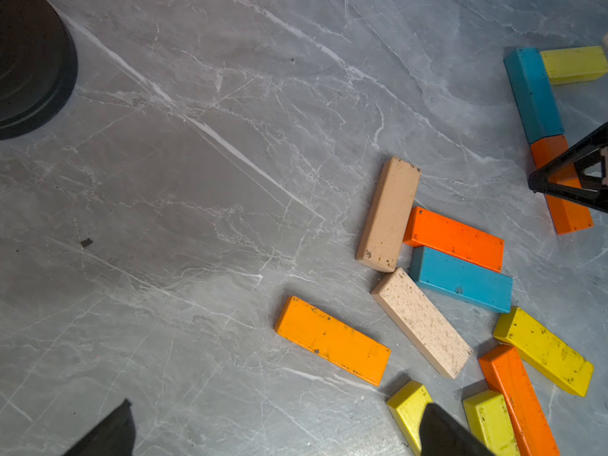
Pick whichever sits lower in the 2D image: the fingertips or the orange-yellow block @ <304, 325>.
the fingertips
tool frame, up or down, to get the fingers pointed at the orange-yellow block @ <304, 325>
down
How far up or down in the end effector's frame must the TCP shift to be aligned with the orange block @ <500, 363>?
0.095 meters down
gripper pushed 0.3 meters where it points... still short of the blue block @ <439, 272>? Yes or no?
no
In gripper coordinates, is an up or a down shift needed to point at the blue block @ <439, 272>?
down
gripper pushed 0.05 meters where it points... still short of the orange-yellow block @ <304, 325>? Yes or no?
yes
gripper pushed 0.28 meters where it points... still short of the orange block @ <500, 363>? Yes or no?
no
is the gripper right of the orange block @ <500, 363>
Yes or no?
no
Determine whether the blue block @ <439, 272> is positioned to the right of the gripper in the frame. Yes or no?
yes
